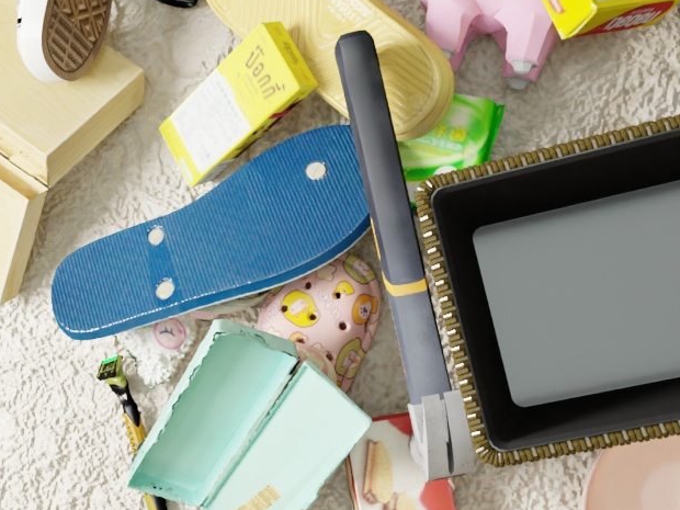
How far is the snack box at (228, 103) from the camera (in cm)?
80.1
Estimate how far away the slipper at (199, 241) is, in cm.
79.6
